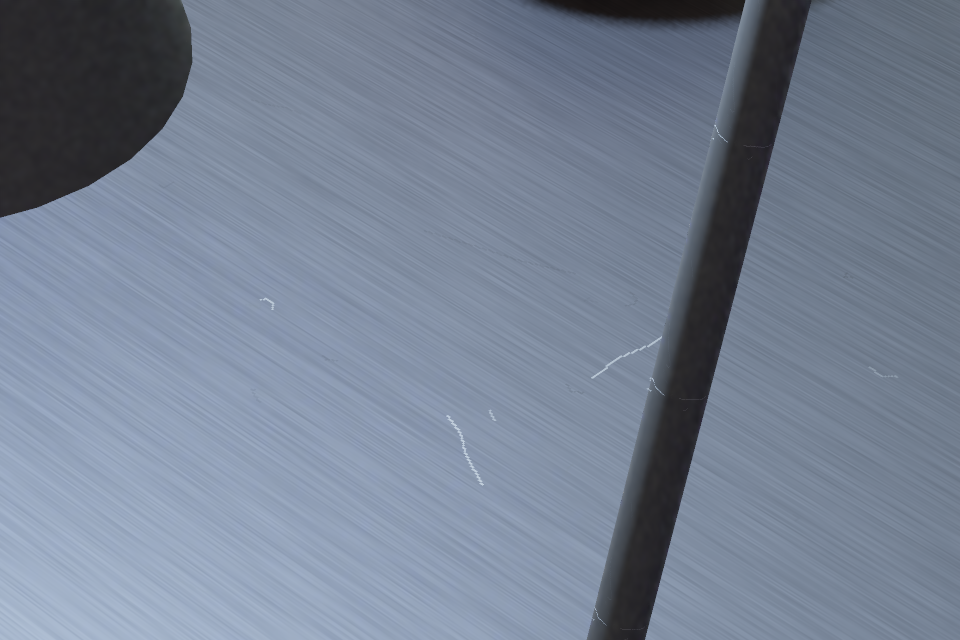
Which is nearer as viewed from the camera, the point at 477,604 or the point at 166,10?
the point at 166,10

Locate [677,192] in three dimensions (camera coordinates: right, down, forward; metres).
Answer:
(0.054, -0.035, 1.065)

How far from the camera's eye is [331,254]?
105.0cm

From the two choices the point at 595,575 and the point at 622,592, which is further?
the point at 595,575

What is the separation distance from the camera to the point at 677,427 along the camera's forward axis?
763mm

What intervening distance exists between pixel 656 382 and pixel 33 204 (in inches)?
6.42

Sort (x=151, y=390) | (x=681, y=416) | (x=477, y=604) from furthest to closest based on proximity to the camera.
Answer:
1. (x=151, y=390)
2. (x=477, y=604)
3. (x=681, y=416)

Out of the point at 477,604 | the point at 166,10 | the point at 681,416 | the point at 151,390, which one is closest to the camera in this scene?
the point at 166,10

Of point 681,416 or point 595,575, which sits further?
point 595,575

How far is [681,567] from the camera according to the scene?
3.109ft

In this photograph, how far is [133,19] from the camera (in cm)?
66.0

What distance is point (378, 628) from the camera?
93.5 cm

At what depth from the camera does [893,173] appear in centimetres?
106.8

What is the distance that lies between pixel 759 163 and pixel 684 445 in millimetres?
69

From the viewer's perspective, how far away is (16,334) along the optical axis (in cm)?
102.9

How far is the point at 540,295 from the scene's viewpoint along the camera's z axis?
1.03 metres

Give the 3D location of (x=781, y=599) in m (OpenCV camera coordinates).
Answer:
(0.073, 0.068, 0.937)

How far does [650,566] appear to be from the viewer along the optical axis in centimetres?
78.5

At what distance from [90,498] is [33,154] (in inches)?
13.54

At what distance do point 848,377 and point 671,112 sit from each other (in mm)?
126

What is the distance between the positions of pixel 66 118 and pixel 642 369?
0.38m

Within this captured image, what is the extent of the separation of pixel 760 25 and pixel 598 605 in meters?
0.15

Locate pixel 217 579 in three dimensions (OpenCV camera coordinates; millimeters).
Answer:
(-64, 64, 951)
